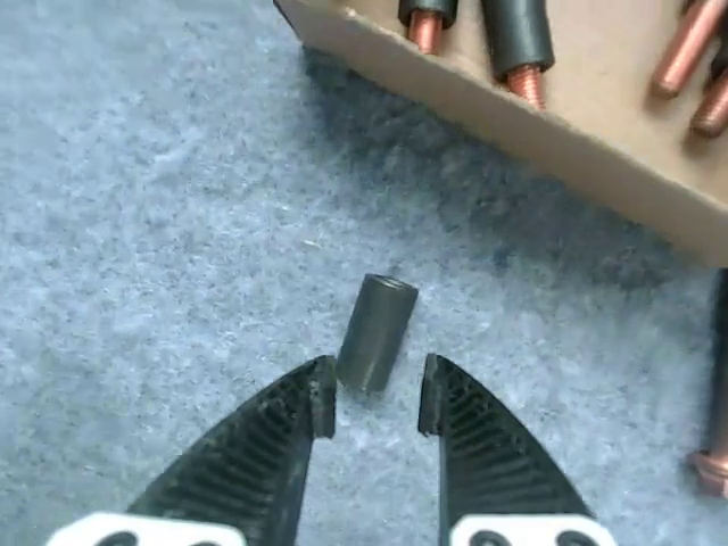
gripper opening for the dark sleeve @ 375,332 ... 2 centimeters
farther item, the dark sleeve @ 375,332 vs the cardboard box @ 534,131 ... The dark sleeve
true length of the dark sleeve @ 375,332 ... 4 centimeters
